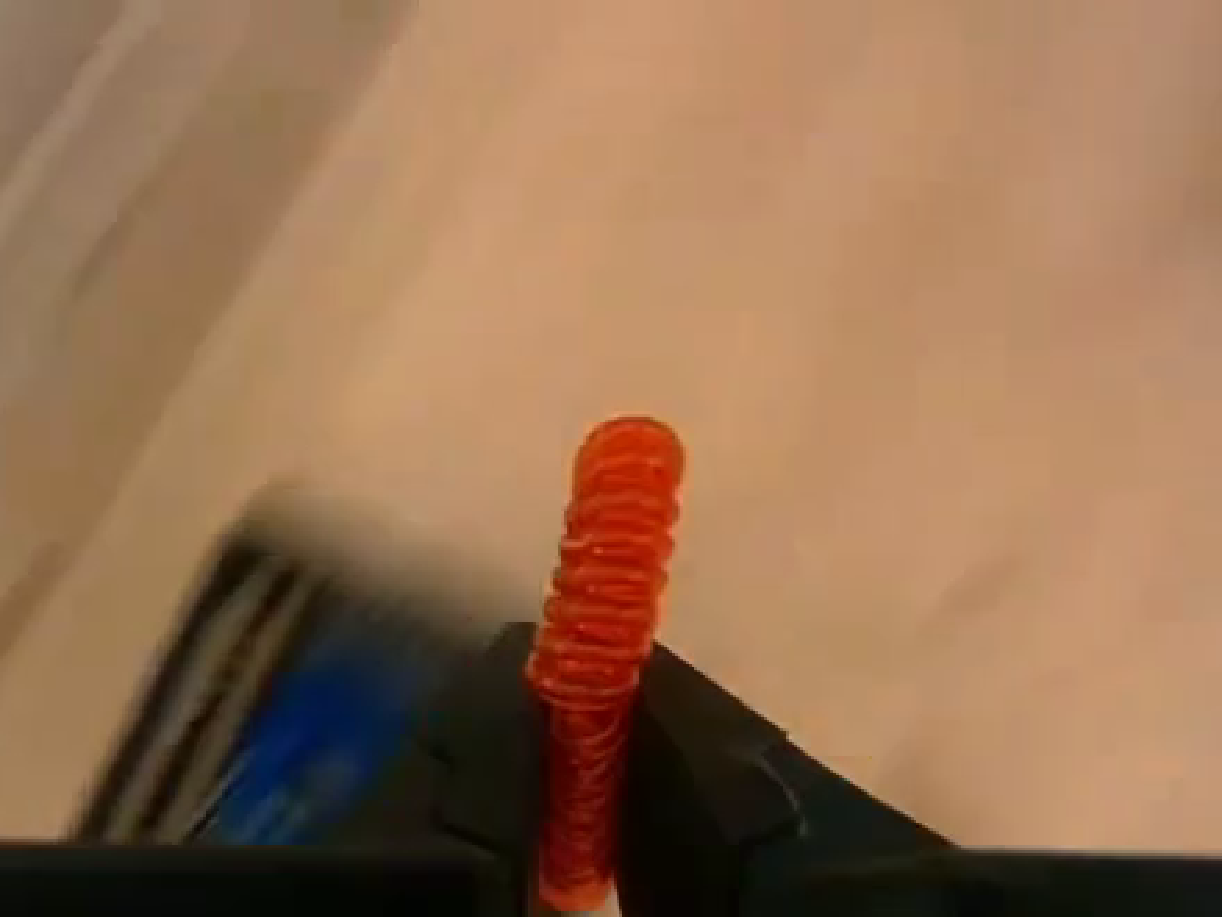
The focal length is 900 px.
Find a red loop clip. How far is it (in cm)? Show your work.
Pixel: (604, 612)
Edge pixels: (534, 651), (643, 670)
Size in pixels = √((643 - 534)² + (670 - 651)²) = 111 px
Real size ≈ 1.1 cm
Distance = focal length × real size / size in pixels = 900 × 1.1 / 111 = 8.9 cm
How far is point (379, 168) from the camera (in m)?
0.298
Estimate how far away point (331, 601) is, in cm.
26.8
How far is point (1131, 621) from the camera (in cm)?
25.2
